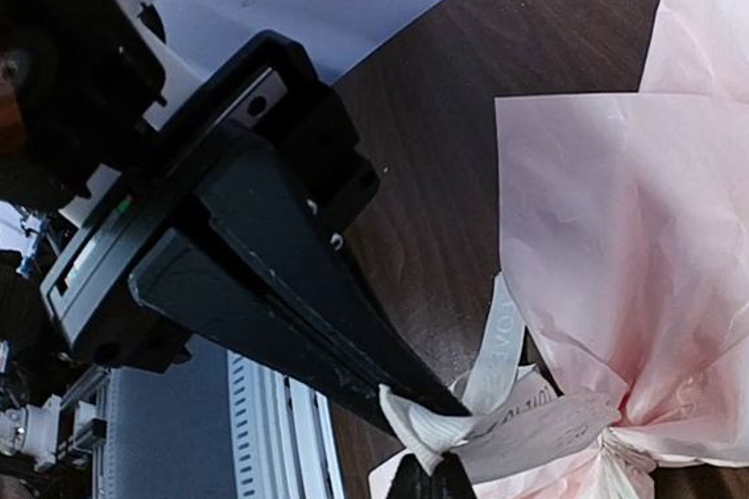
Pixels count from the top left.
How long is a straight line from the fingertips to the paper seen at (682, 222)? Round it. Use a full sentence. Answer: The distance from the fingertips to the paper seen at (682, 222) is 0.16 metres.
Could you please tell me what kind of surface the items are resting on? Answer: They are resting on a dark brown, wood-grain surface.
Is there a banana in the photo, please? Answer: No, there isn't.
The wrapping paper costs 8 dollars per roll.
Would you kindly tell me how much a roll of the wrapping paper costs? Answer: 8 dollars
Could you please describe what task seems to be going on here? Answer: Robotic grippers seem to be handling a ribbon on a bouquet-like bundle wrapped in pink paper.
